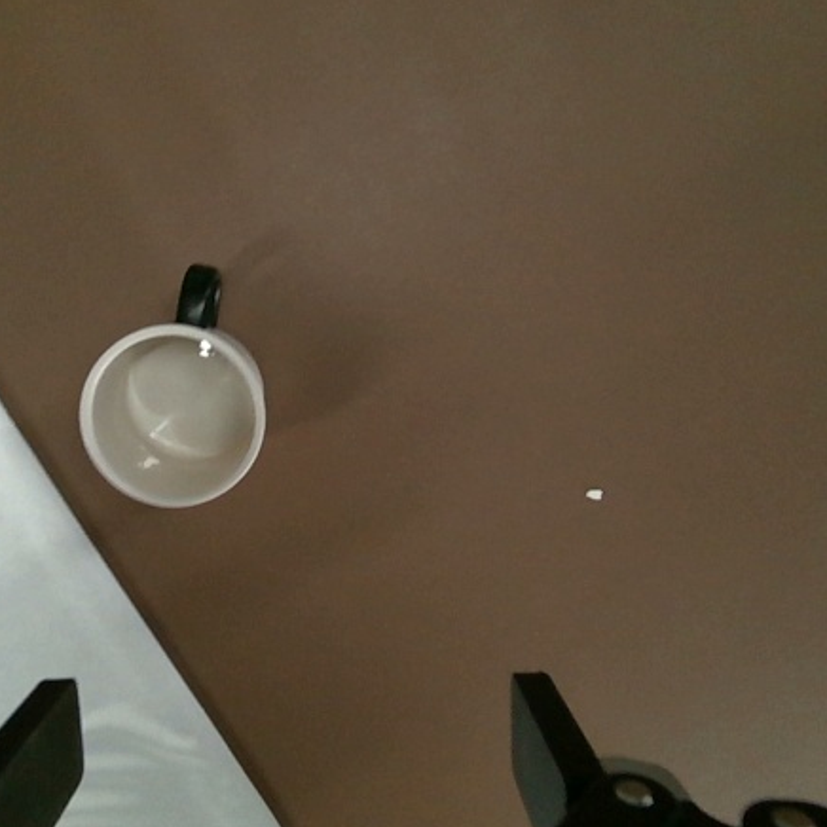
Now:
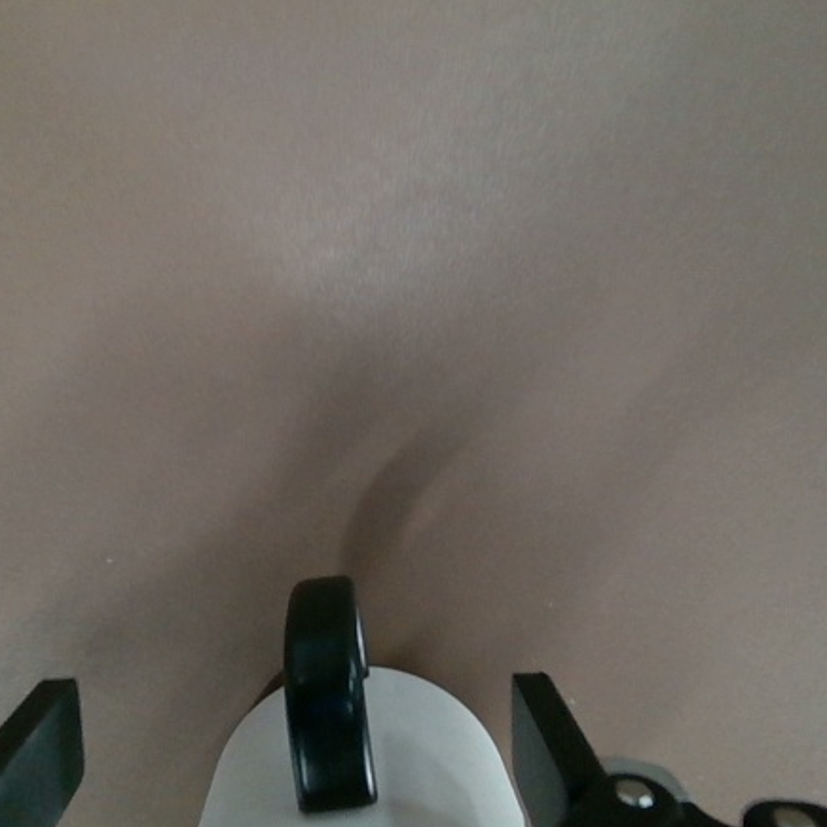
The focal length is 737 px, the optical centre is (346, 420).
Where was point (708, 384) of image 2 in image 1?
[417, 240]
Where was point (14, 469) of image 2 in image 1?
[86, 173]
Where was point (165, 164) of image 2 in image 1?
[204, 54]
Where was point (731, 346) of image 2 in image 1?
[432, 226]
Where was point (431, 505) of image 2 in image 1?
[277, 255]
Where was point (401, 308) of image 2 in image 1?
[291, 158]
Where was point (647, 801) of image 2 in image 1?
on the gripper
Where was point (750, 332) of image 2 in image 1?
[442, 223]
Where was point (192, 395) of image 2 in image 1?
[183, 166]
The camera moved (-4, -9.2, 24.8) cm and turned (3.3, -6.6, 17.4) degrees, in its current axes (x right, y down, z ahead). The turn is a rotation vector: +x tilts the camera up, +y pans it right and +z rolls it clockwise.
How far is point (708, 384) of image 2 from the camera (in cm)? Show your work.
In image 1: (417, 240)
Lens distortion: small
With the camera's turn undone = (417, 240) rotated by (-3.3, 6.6, -17.4) degrees = (450, 256)
Parallax in x = 450 - 708 = -258 px
Pixels from centre = 450 - 346 = 104 px
Depth = (focal length × move right - pixels from centre × move ahead) / parallax = (737 × (-4) - 104 × 24.8) / (-258) = (-2948 - 2579.2) / (-258) = -5527.2 / (-258) = 21.4 cm
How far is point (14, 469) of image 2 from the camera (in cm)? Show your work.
In image 1: (86, 173)
Lens distortion: small
With the camera's turn undone = (86, 173) rotated by (-3.3, 6.6, -17.4) degrees = (128, 298)
Parallax in y = 298 - 469 = -171 px
Pixels from centre = 298 - 420 = -122 px
Depth = (focal length × move down - pixels from centre × move ahead) / parallax = (737 × (-9.2) - (-122) × 24.8) / (-171) = (-6780.4 - (-3025.6)) / (-171) = -3754.8 / (-171) = 22.0 cm
